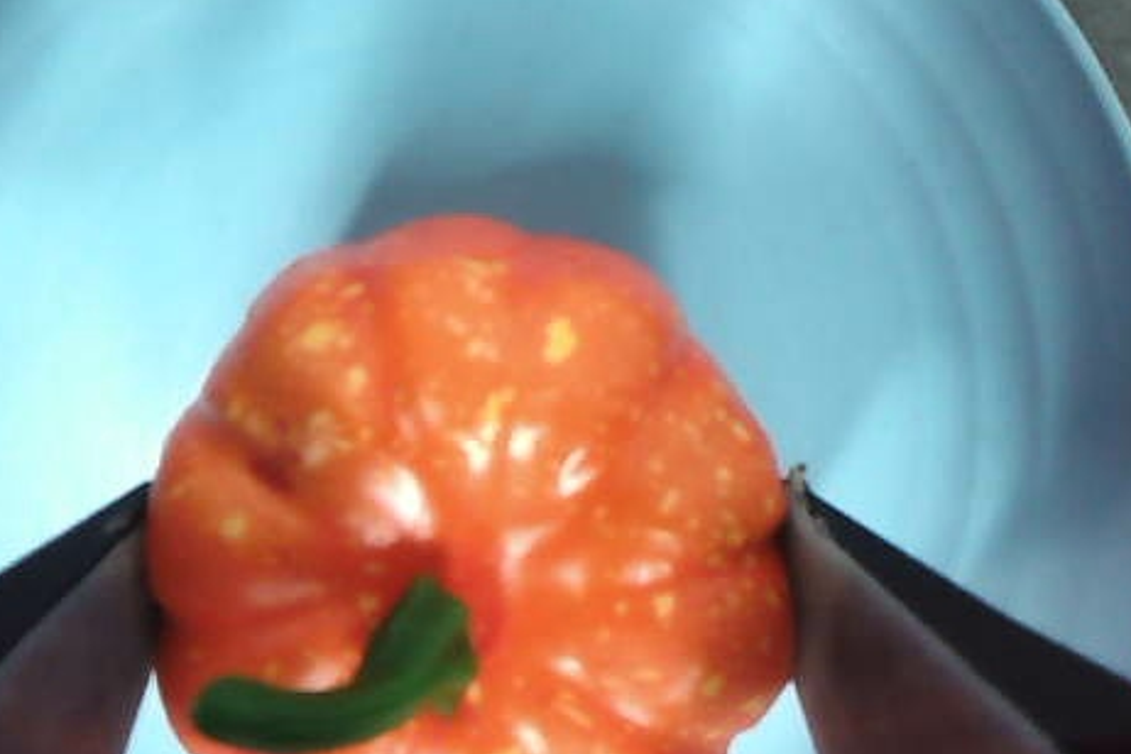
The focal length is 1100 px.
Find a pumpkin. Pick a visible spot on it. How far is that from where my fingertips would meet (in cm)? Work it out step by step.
Where the fingertips would meet: pixel (471, 512), depth ≈ 13.4 cm
Pumpkin: pixel (478, 451), depth ≈ 11.2 cm
Forward = object depth − fingertip depth = 11.2 − 13.4 = -2.2 cm
Right of the fingertips ≈ 0.1 cm
Down from the fingertips ≈ -1.0 cm
Total distance = √(forward² + right² + down²) = √((-2.2)² + 0.1² + (-1.0)²) = 2.4 cm
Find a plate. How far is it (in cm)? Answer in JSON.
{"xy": [405, 11], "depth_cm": 16.3}
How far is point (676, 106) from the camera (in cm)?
16.3
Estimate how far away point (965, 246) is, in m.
0.157
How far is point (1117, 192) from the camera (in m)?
0.140
